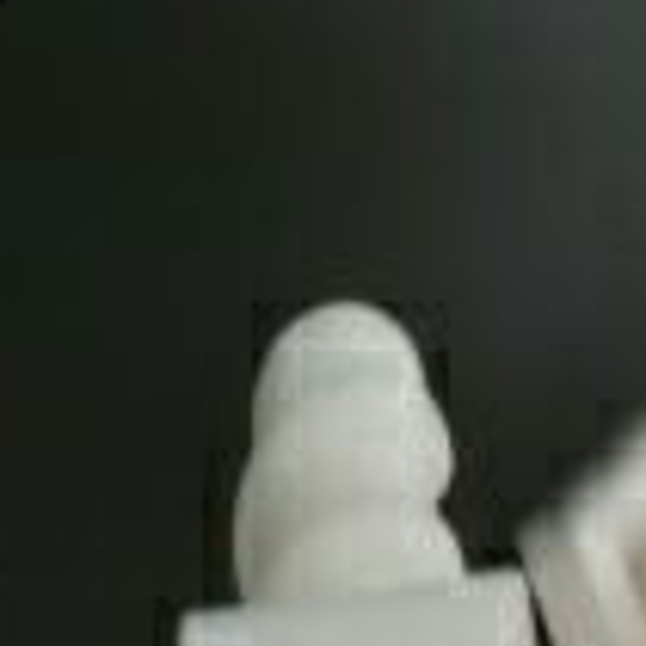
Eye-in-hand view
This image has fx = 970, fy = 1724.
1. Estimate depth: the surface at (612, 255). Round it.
~21 centimeters.
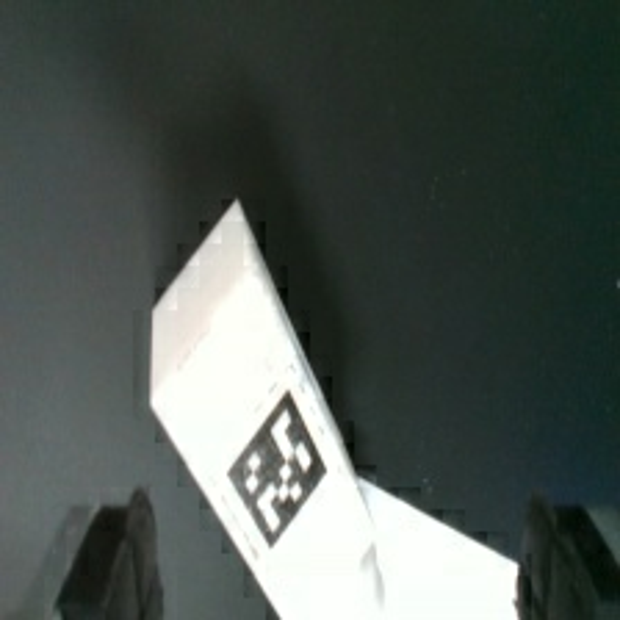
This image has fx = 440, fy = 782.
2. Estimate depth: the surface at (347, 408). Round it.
~15 centimeters.
